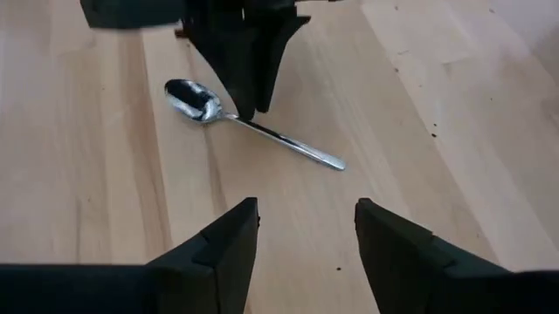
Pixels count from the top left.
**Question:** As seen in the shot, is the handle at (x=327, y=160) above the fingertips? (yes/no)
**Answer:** Yes.

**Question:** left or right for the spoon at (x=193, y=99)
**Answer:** From what I can see, left.

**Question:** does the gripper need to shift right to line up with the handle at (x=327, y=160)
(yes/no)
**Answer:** Yes.

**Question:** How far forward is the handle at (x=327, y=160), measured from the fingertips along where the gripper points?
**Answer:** Roughly 0.128 metres.

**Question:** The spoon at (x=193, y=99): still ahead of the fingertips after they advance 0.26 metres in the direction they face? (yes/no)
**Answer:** No.

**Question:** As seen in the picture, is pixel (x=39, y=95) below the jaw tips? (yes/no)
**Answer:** No.

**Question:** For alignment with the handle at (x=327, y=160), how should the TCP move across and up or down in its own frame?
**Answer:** It's 0.028 metres to the right and 0.030 metres down in the gripper's frame.

